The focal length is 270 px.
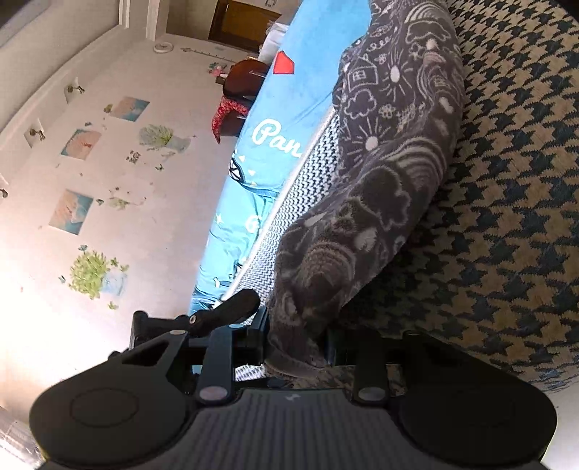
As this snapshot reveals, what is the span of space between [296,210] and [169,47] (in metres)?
3.266

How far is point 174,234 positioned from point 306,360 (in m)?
1.777

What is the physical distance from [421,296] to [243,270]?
0.792 m

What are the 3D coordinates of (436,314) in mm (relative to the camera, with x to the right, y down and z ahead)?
(91, 40, 149)

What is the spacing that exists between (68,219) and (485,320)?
2.143 meters

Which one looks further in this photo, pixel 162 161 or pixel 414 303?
pixel 162 161

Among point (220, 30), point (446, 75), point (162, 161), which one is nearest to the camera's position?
point (446, 75)

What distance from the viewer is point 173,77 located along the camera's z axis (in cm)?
215.6

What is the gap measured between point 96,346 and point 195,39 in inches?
138.08

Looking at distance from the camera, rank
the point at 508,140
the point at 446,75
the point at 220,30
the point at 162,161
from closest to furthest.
the point at 508,140 → the point at 446,75 → the point at 162,161 → the point at 220,30

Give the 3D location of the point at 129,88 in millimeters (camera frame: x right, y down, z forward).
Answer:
(-1588, -1585, 1922)

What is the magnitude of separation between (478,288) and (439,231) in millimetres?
52

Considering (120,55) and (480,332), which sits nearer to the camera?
(480,332)

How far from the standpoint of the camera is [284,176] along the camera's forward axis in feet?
2.160

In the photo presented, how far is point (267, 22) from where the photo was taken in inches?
117.70

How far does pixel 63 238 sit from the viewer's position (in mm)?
1364

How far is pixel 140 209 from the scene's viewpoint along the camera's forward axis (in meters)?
1.658

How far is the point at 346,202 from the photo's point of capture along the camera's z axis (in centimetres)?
12.4

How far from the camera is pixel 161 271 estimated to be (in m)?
1.584

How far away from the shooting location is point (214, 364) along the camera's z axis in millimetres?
69

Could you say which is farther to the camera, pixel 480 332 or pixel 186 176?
pixel 186 176

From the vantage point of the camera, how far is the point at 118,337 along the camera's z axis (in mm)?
1345

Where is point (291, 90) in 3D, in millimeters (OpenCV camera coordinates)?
(-1, -346, 507)
